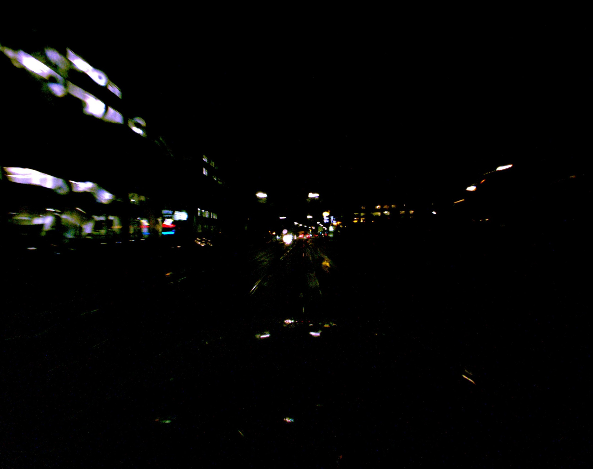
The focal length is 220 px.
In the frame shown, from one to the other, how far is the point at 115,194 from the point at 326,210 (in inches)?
1785

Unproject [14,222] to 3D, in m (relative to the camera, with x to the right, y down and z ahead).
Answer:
(-21.34, -0.76, 16.55)

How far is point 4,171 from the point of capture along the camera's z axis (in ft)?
53.7

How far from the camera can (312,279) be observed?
7.61 meters

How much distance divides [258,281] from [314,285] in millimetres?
2021

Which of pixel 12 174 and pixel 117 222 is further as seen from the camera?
pixel 117 222

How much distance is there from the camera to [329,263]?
1227 cm

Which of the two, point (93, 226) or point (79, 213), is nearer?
point (79, 213)

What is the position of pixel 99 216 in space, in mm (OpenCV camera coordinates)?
(-21219, -1779, 23384)

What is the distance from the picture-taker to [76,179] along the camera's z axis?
832 inches

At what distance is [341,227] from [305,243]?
45.0 feet

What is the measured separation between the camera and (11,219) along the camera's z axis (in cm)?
1649

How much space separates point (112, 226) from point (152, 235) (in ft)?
21.6

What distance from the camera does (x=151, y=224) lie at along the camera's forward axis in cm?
3139

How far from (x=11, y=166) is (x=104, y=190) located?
7851 mm

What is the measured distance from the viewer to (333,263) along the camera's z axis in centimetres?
1173

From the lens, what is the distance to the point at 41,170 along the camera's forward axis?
59.8ft

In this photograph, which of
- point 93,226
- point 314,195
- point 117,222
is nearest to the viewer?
point 93,226

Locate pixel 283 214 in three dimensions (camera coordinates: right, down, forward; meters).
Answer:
(-2.70, -2.91, 35.57)

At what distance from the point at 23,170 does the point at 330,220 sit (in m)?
58.9

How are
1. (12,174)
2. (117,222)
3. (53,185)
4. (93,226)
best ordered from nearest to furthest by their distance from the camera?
(12,174) → (53,185) → (93,226) → (117,222)

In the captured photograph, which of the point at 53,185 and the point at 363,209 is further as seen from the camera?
the point at 363,209

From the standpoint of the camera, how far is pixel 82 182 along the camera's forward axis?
21643 mm
